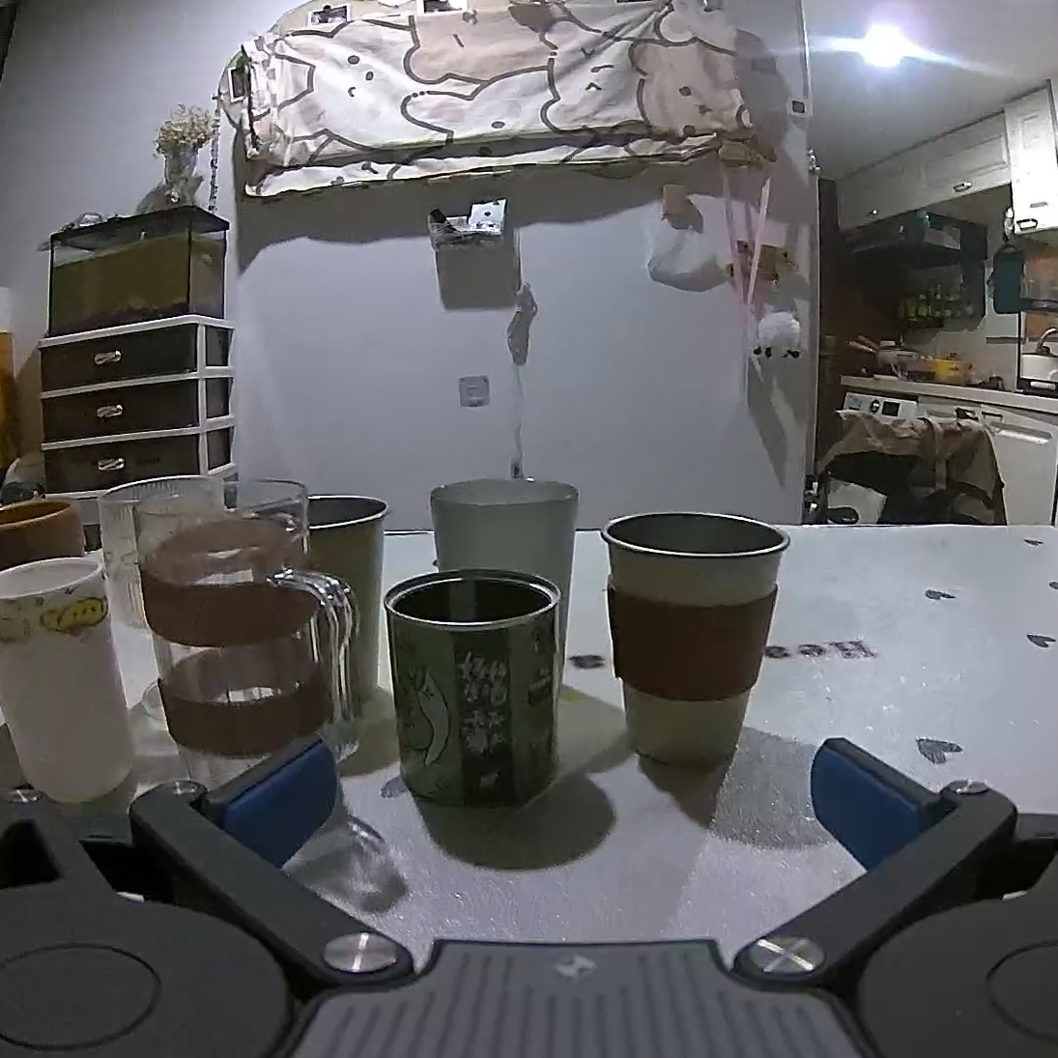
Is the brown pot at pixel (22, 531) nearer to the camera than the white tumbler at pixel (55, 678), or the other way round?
The white tumbler.
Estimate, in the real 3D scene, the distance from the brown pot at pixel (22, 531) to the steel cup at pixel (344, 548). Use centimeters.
17 centimeters.
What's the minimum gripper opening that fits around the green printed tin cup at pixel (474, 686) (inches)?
3 inches.
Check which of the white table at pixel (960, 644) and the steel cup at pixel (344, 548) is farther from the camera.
The white table.
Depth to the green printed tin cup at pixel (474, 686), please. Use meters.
0.28 meters.
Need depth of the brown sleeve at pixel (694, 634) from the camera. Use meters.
0.30 meters.
